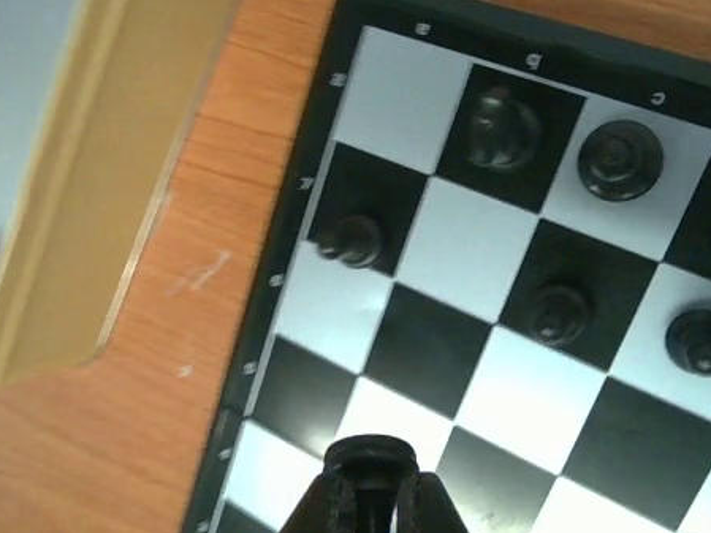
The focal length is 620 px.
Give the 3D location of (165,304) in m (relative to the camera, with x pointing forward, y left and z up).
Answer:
(0.237, 0.072, -0.015)

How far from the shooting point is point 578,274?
158 millimetres

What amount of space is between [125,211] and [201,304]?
0.04 meters

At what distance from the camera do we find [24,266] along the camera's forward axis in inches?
7.66

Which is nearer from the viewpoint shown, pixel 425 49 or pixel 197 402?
pixel 425 49

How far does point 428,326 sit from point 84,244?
120 millimetres

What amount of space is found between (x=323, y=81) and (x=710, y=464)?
0.479ft

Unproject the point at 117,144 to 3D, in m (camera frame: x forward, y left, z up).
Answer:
(0.200, 0.076, 0.039)

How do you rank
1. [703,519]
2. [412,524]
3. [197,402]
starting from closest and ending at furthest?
1. [412,524]
2. [703,519]
3. [197,402]

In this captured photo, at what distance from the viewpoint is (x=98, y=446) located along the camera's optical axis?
0.851ft

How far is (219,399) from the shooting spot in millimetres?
213

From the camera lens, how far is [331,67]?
0.596 ft

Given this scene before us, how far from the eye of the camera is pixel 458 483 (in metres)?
0.18

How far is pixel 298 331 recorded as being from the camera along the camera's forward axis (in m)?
0.20

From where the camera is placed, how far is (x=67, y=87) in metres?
0.17

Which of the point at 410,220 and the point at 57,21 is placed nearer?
the point at 410,220

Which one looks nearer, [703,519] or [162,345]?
[703,519]

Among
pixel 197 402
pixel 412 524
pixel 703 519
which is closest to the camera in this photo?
pixel 412 524

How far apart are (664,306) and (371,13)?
0.363 feet

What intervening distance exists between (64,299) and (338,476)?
0.17 m

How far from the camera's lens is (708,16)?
0.15 meters

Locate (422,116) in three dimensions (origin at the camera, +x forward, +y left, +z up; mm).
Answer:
(172, -18, 41)

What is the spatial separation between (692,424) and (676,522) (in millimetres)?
26
